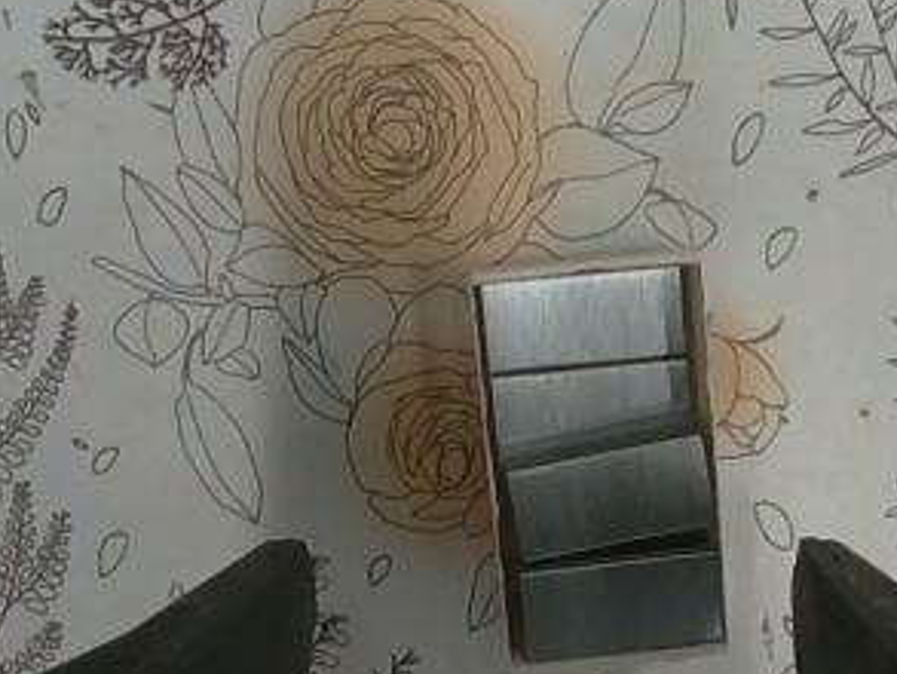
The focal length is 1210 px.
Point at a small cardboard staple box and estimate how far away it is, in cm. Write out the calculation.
Pixel: (592, 350)
Edge pixels: (585, 265), (615, 656)
Size in pixels = sqrt((615 - 585)^2 + (656 - 265)^2) = 392 px
Actual size ≈ 5.2 cm
Distance from the camera = focal length * actual size / size in pixels = 1210 * 5.2 / 392 = 16.1 cm
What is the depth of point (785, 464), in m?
0.172
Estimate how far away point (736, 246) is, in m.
0.167
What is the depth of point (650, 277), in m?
0.159
